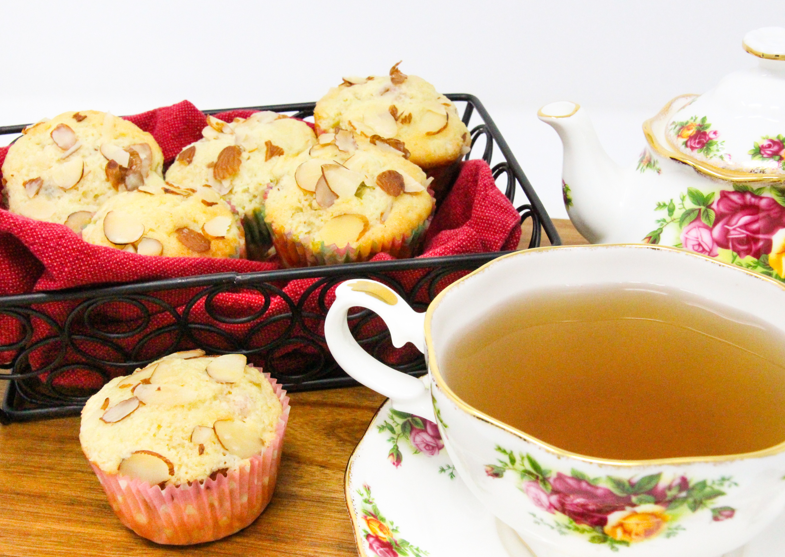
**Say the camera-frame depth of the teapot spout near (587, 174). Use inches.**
It's roughly 18.5 inches from the lens.

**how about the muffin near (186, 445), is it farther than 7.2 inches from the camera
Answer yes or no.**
Yes.

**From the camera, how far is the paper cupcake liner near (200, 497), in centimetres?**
It's roughly 38.0 centimetres from the lens.

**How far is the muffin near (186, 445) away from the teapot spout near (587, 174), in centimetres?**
They're about 19.9 centimetres apart.

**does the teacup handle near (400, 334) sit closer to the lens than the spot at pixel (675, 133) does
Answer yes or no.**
Yes.

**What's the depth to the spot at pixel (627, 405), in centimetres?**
I'd estimate 36.3 centimetres.

